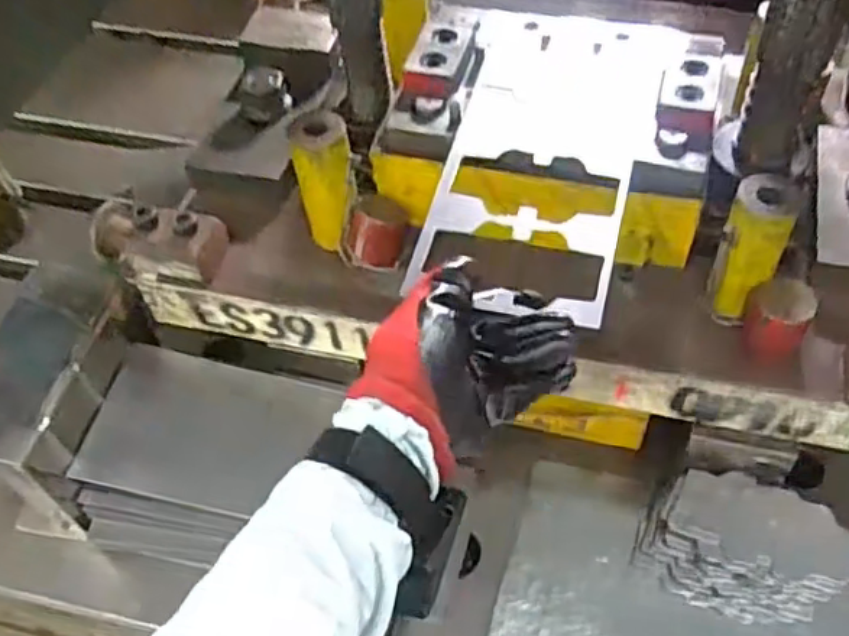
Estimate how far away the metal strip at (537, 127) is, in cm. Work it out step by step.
Endpoints: (664, 30), (575, 324)
Actual size ≈ 20.9 cm
Size in pixels = √((664 − 575)² + (324 − 30)²) = 307 px
Focal length ≈ 810 px
Distance from the camera = focal length × actual size ÷ size in pixels = 810 × 20.9 ÷ 307 = 55.1 cm
